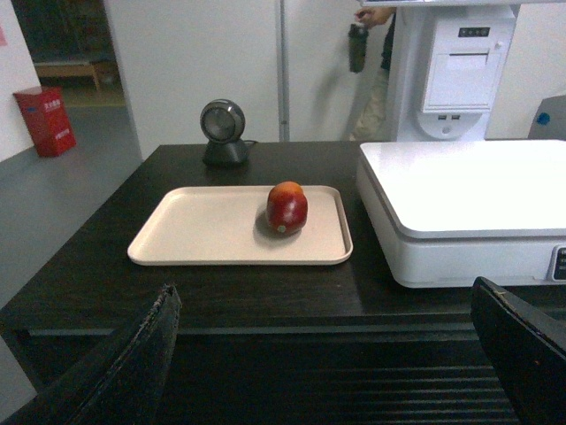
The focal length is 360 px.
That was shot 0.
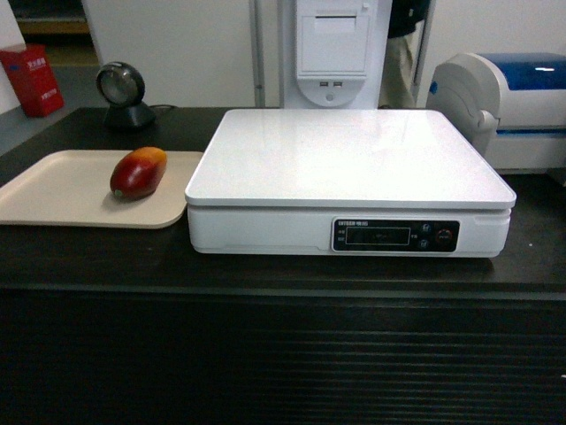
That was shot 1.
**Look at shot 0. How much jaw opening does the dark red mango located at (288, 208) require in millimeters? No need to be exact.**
59

